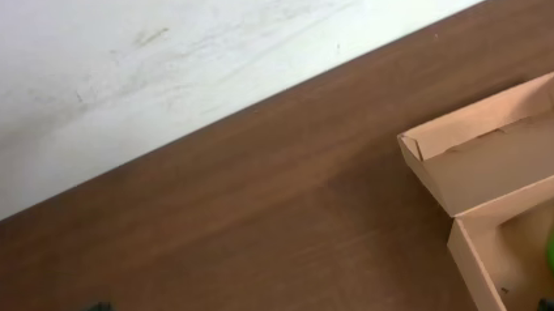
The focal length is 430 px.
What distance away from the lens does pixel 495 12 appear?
0.541m

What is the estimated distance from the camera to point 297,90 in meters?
0.586

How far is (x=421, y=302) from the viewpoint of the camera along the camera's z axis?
424mm

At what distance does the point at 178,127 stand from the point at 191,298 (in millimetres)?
226

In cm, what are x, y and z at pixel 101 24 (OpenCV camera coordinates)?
(-16.7, -12.6, 43.5)

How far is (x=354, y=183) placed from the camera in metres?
0.504

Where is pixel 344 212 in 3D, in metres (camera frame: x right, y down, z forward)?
(0.080, 0.067, 0.493)

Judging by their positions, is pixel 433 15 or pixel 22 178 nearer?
pixel 433 15

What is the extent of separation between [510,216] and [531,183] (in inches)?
3.03

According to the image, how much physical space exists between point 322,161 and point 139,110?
0.234m

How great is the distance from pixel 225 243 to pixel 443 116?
0.980 ft

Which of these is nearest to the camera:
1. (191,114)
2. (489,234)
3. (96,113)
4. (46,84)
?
(489,234)

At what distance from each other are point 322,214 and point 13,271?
42.9 cm

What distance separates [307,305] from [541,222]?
267 millimetres

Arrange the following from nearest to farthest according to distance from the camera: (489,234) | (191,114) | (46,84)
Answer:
(489,234) → (46,84) → (191,114)

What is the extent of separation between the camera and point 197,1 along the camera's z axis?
0.443m

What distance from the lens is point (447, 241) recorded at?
44.1 centimetres

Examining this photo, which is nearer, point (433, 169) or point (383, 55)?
point (433, 169)

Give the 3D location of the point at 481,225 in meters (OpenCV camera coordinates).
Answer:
(0.205, 0.070, 0.402)

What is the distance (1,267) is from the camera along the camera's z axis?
61.7cm

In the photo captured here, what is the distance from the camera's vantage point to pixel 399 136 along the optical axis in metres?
0.472

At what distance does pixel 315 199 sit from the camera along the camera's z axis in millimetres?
512

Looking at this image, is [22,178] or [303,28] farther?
[22,178]
